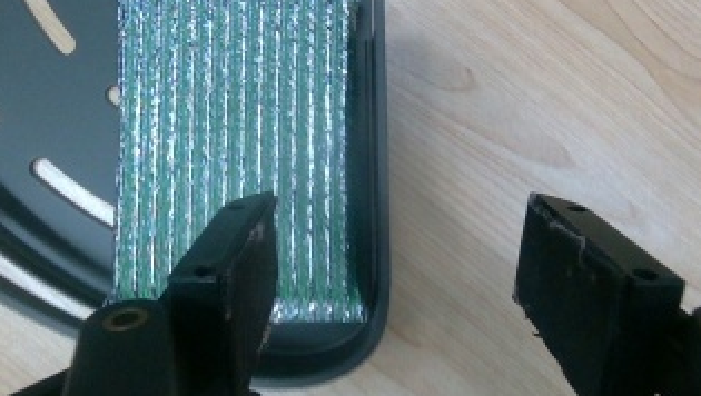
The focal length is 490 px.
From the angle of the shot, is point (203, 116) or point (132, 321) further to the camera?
point (203, 116)

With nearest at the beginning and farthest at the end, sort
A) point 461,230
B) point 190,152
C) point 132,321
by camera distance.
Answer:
point 132,321
point 190,152
point 461,230

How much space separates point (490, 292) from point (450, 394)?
0.043m

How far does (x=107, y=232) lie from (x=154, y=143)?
0.172ft

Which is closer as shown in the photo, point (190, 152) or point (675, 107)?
point (190, 152)

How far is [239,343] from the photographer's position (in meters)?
0.076

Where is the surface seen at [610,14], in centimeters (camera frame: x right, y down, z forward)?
(10.6, -7.5, 19.7)

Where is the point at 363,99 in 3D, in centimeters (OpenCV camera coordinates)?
(0.4, -3.2, 15.5)

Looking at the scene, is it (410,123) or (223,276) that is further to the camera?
(410,123)

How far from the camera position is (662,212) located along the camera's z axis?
193mm

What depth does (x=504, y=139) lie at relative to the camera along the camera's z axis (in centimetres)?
19.3

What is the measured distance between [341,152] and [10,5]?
0.148m

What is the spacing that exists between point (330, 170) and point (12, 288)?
10.7cm

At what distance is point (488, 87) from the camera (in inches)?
7.63

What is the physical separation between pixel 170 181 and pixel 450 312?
11.4 centimetres

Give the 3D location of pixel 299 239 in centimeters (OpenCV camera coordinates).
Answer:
(-1.6, 1.3, 15.1)

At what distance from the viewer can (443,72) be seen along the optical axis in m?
0.194

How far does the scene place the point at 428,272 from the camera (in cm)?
18.9

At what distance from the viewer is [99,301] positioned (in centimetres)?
18.0

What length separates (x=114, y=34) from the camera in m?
0.190

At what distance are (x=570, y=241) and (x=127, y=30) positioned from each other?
0.146 meters

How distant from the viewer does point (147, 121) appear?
15.5cm

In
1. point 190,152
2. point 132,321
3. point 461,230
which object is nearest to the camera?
point 132,321
